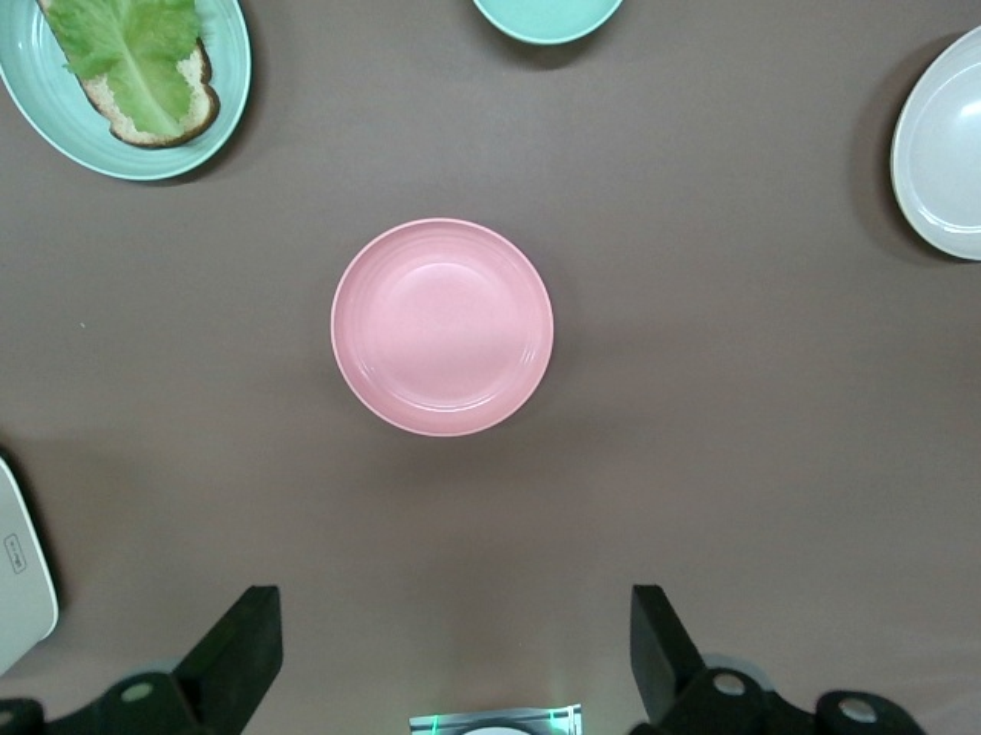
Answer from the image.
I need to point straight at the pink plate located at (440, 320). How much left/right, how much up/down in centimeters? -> 4.1 cm left, 7.7 cm up.
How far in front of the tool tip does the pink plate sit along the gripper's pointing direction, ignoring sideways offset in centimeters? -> Approximately 39.2 cm.
